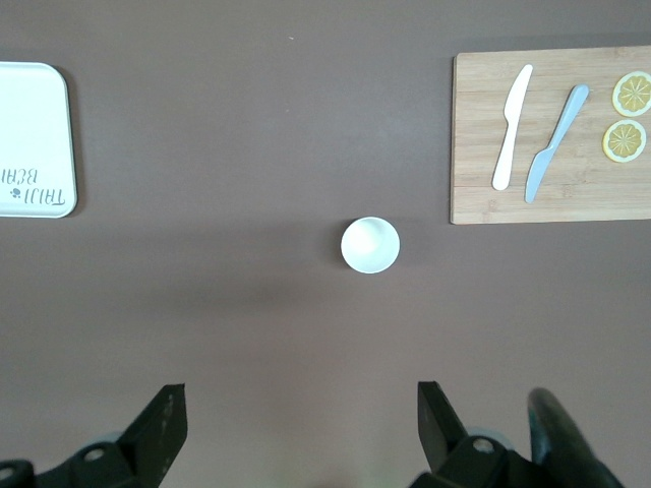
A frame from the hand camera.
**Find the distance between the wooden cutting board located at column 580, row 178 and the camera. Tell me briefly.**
Approximately 22.3 inches.

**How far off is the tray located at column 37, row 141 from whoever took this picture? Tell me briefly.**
I'd estimate 22.7 inches.

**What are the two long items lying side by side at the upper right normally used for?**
Cutting or spreading food

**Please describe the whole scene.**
A plain grey-brown surface is seen from above, with a pale wooden board holding two knives and two lemon slices at the upper right. A small round white item sits near the middle, and a white item with rounded corners and upside-down lettering is partly in view on the left. Black gripper parts reach in along the bottom edge.

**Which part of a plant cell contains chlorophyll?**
The chloroplasts

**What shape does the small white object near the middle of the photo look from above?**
It looks round.

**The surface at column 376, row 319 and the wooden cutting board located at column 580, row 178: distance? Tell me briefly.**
My estimate is 14.4 inches.

